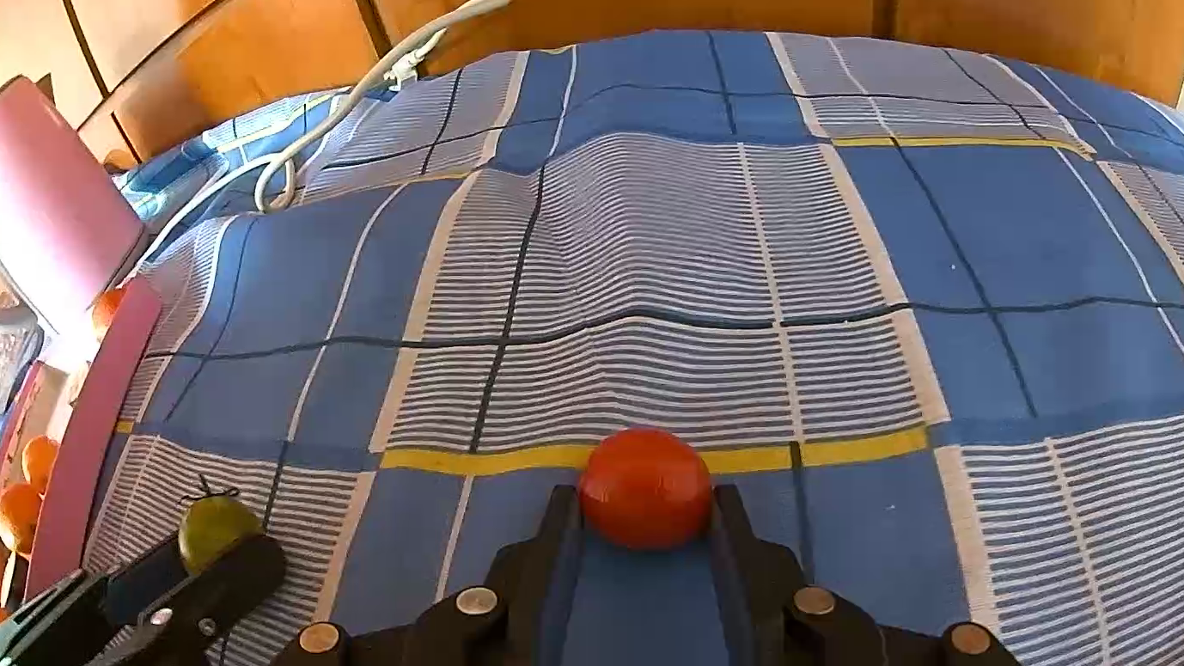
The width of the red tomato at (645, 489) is 3cm.
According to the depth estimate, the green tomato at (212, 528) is 11cm from the camera.
